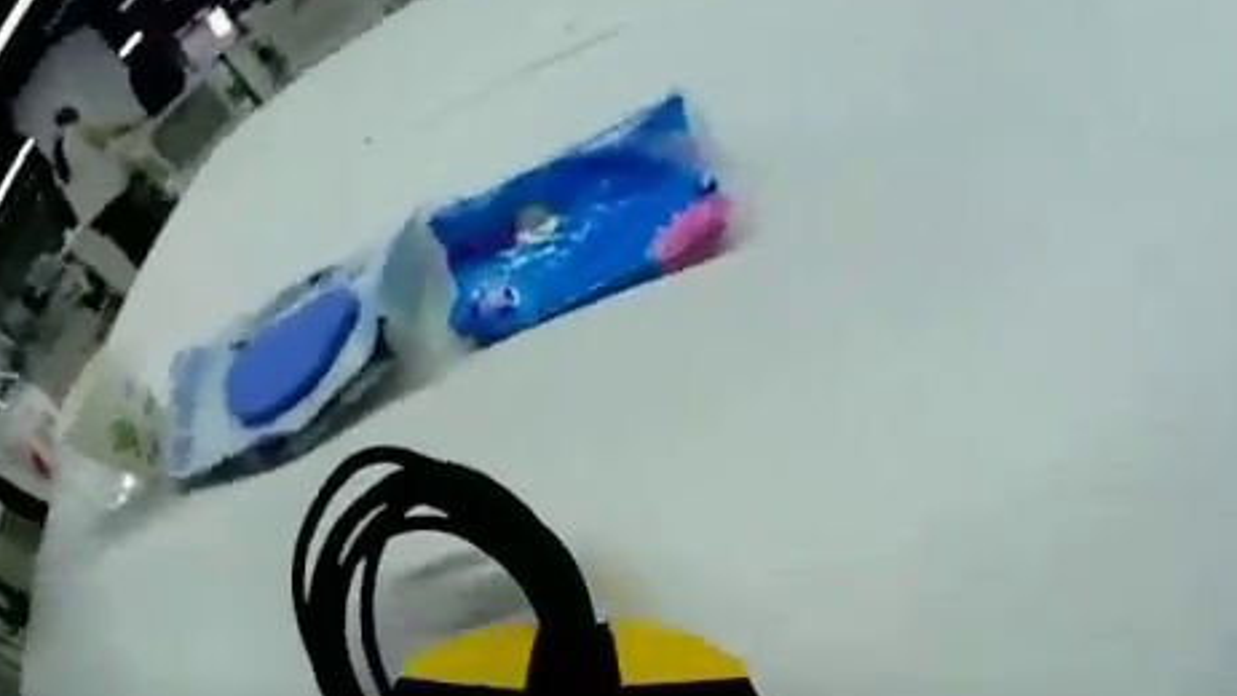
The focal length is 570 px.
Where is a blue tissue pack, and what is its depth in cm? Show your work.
Pixel: (625, 207)
Endpoints: (450, 279), (711, 166)
Size in the image = sqrt((711 - 450)^2 + (279 - 166)^2) = 284 px
Actual size: about 12.8 cm
Depth = focal length * actual size / size in the image = 570 * 12.8 / 284 = 25.7 cm
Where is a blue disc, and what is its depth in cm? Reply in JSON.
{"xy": [293, 354], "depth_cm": 29.5}
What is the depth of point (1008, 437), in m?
0.13
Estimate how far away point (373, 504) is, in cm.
15.9
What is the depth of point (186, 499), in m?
0.30
